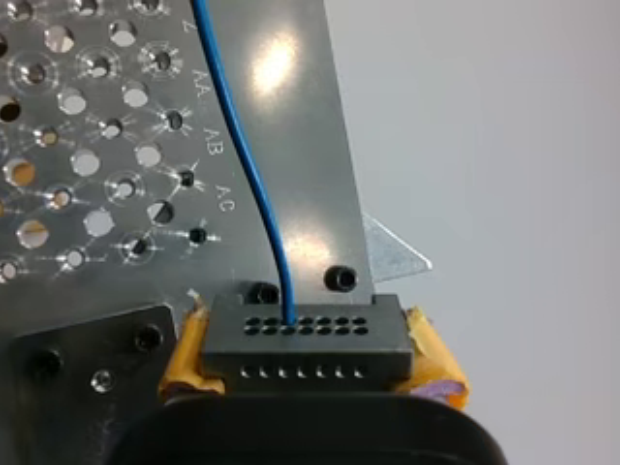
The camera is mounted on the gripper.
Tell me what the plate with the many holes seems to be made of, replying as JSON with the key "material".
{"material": "metal"}
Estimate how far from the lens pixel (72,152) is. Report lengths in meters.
0.188 m
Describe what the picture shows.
A blue cable runs down in front of a metal plate full of holes to a dark block with rows of small holes, which has yellowish tape or padding on both sides.
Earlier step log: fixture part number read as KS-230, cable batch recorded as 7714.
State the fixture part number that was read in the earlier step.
The fixture part number was read as KS-230.
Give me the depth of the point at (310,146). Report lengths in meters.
0.214 m
